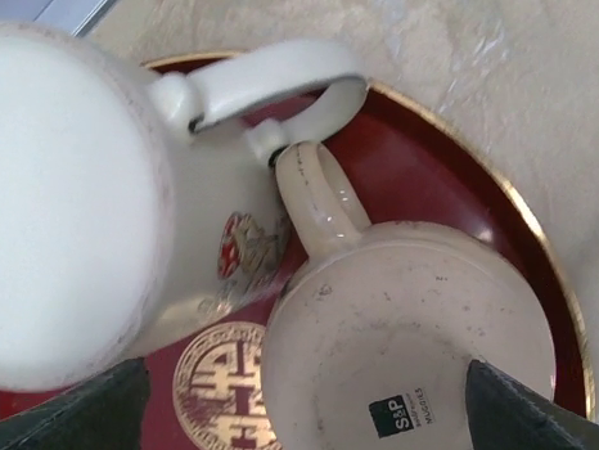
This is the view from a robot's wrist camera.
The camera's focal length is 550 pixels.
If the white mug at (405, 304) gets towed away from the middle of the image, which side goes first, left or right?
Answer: right
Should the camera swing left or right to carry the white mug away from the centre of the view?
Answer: left
